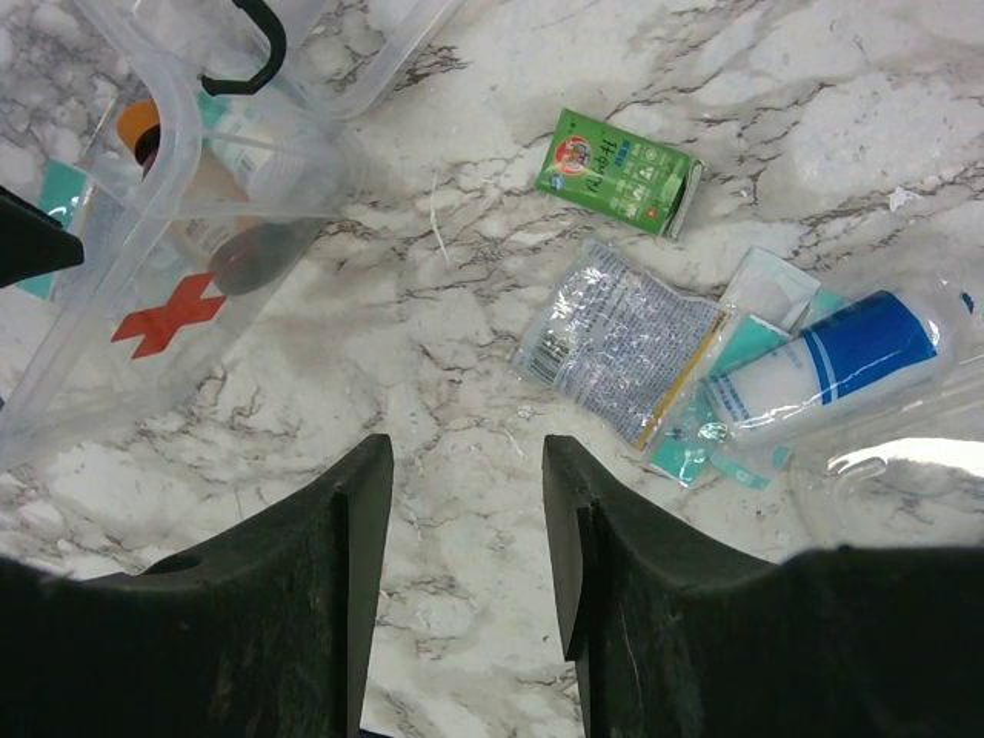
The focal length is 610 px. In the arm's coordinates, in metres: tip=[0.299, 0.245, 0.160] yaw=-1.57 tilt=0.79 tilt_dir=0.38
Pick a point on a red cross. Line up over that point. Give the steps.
Red cross: at (186, 308)
Spot straight below the gripper: (578, 367)
Offset right in the image ≈ -0.175 m
Offset up in the image ≈ 0.027 m
Image right, in the arm's axes = (cos(yaw), sin(yaw)) = (cos(-1.57), sin(-1.57)) = (0.001, -1.000)
Image up, in the arm's axes = (-sin(yaw), cos(yaw)) = (1.000, 0.001)
Move = offset right × image right + offset up × image up = -0.175 × (0.001, -1.000) + 0.027 × (1.000, 0.001) = (0.027, 0.175) m
New position = tip + move = (0.299, 0.245) + (0.027, 0.175) = (0.326, 0.420) m
Length of the move = √(0.027² + 0.175²) = 0.177 m
Already lined up (within 0.02 m)? 0.177 ≥ 0.02, so no
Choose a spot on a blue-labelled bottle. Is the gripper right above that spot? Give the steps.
Blue-labelled bottle: at (894, 342)
Spot straight below the gripper: (578, 367)
Offset right in the image ≈ 0.116 m
Offset up in the image ≈ 0.017 m
Image right, in the arm's axes = (cos(yaw), sin(yaw)) = (cos(-1.57), sin(-1.57)) = (0.001, -1.000)
Image up, in the arm's axes = (-sin(yaw), cos(yaw)) = (1.000, 0.001)
Move = offset right × image right + offset up × image up = 0.116 × (0.001, -1.000) + 0.017 × (1.000, 0.001) = (0.017, -0.116) m
New position = tip + move = (0.299, 0.245) + (0.017, -0.116) = (0.316, 0.129) m
Length of the move = √(0.017² + (-0.116)²) = 0.117 m
Lined up (within 0.02 m)? 0.117 ≥ 0.02, so no
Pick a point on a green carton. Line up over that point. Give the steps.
Green carton: at (623, 176)
Spot straight below the gripper: (578, 367)
Offset right in the image ≈ 0.019 m
Offset up in the image ≈ 0.079 m
Image right, in the arm's axes = (cos(yaw), sin(yaw)) = (cos(-1.57), sin(-1.57)) = (0.001, -1.000)
Image up, in the arm's axes = (-sin(yaw), cos(yaw)) = (1.000, 0.001)
Move = offset right × image right + offset up × image up = 0.019 × (0.001, -1.000) + 0.079 × (1.000, 0.001) = (0.079, -0.019) m
New position = tip + move = (0.299, 0.245) + (0.079, -0.019) = (0.378, 0.226) m
Length of the move = √(0.079² + (-0.019)²) = 0.081 m
Already lined up (within 0.02 m)? 0.081 ≥ 0.02, so no
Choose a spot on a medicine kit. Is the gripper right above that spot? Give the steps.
Medicine kit: at (243, 91)
Spot straight below the gripper: (578, 367)
Offset right in the image ≈ -0.108 m
Offset up in the image ≈ 0.107 m
Image right, in the arm's axes = (cos(yaw), sin(yaw)) = (cos(-1.57), sin(-1.57)) = (0.001, -1.000)
Image up, in the arm's axes = (-sin(yaw), cos(yaw)) = (1.000, 0.001)
Move = offset right × image right + offset up × image up = -0.108 × (0.001, -1.000) + 0.107 × (1.000, 0.001) = (0.107, 0.108) m
New position = tip + move = (0.299, 0.245) + (0.107, 0.108) = (0.406, 0.353) m
Length of the move = √(0.107² + 0.108²) = 0.152 m
Lined up (within 0.02 m)? 0.152 ≥ 0.02, so no
